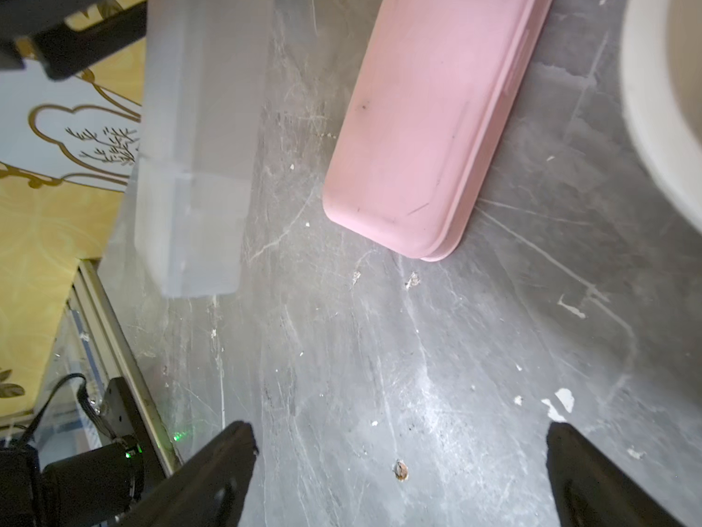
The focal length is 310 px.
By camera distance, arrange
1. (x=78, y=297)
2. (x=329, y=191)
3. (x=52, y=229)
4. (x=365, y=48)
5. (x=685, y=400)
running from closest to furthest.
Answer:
(x=685, y=400)
(x=329, y=191)
(x=365, y=48)
(x=52, y=229)
(x=78, y=297)

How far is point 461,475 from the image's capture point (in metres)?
0.165

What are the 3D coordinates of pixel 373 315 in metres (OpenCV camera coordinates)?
(0.016, 0.032, 0.207)

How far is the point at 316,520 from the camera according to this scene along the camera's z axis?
224 millimetres

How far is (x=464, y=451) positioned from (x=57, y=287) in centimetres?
63.5

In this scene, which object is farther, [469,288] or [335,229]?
[335,229]

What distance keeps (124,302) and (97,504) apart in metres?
0.207

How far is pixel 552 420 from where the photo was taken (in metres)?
0.141

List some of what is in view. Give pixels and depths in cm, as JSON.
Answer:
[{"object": "pink pencil case", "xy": [430, 113], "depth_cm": 16.1}]

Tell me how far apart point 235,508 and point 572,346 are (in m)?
0.147

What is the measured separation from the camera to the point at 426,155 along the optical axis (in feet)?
0.527

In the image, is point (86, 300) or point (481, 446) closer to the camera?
point (481, 446)

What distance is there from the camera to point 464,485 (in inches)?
6.46

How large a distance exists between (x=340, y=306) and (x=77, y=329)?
0.507 metres

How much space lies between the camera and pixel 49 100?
1.328 feet

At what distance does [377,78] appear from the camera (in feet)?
0.603

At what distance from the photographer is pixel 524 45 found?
0.486ft

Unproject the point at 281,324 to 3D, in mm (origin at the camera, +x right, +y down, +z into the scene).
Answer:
(-53, 45, 260)
